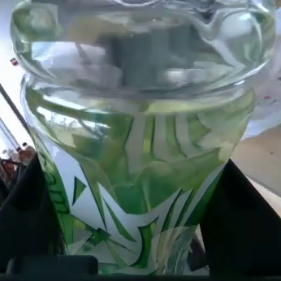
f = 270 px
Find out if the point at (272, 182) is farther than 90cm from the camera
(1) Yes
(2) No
2
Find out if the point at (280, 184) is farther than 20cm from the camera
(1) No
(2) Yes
2
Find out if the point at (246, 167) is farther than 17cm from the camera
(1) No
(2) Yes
2
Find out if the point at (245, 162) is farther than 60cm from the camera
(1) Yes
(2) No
2
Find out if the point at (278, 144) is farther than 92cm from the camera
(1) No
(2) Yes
1
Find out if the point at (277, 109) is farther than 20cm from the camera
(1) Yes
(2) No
1
